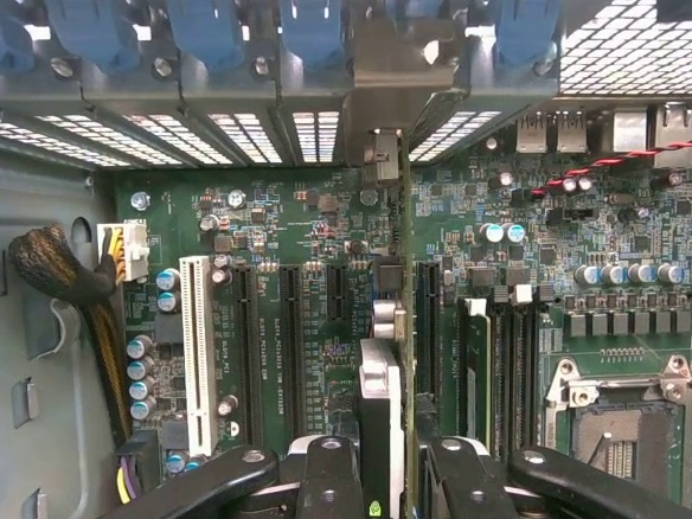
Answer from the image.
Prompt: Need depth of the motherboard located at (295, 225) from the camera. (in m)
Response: Approximately 0.210 m

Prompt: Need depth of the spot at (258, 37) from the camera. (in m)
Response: Approximately 0.096 m

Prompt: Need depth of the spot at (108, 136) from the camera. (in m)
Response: Approximately 0.137 m

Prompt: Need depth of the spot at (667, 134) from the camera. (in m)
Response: Approximately 0.186 m

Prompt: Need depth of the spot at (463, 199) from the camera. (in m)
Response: Approximately 0.212 m

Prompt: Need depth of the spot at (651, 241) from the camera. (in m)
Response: Approximately 0.217 m

